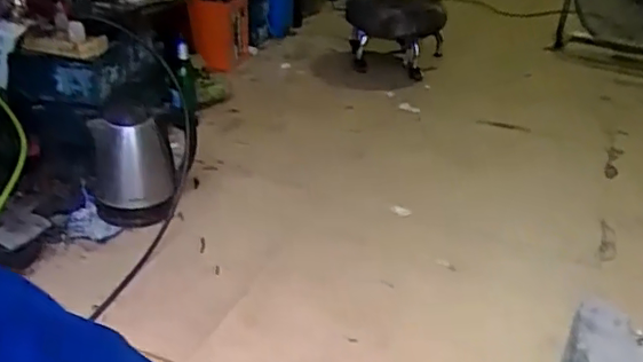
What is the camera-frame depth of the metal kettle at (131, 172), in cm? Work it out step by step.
Opposite edges: (148, 118), (147, 226)
Real size parallel to the image plane: about 21.9 cm
Apparent size = sqrt((148 - 147)^2 + (226 - 118)^2) = 108 px
Focal length: about 650 px
Depth = focal length * real size / apparent size = 650 * 21.9 / 108 = 131.8 cm
